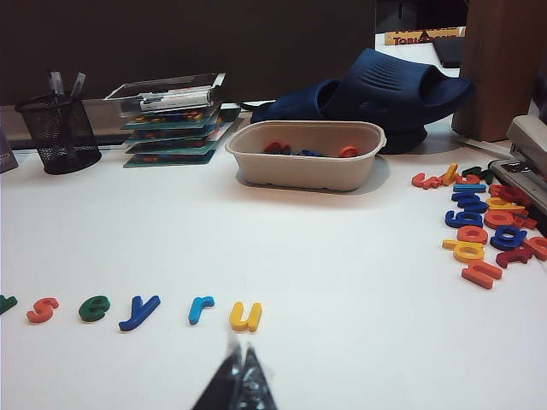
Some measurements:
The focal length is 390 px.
Prompt: Suppose the stapler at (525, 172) and a cup placed at the exact middle of the image trade positions. Which way does the cup travel, left or right?
Response: right

Prompt: To centre the stapler in the next shot, should the wrist yaw left or right?
Response: right

